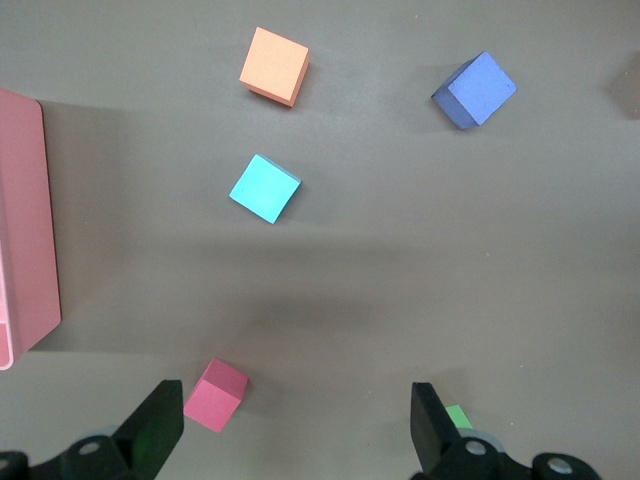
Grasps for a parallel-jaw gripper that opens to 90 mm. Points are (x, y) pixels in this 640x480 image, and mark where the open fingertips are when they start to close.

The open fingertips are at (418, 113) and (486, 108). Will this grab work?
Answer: No

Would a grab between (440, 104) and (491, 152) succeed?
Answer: No

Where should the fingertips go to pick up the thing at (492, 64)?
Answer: [[467, 54], [472, 131]]

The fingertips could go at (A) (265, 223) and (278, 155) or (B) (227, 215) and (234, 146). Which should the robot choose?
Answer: A

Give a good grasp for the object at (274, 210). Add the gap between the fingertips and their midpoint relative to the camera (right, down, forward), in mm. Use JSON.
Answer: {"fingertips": [[238, 169], [294, 206]], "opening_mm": 82, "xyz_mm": [-70, -70, 483]}

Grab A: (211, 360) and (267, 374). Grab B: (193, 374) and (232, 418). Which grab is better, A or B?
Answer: B

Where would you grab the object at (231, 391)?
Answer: [[191, 378], [240, 407]]

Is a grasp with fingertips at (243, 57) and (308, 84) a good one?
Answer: Yes

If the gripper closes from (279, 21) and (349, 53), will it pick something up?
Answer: No

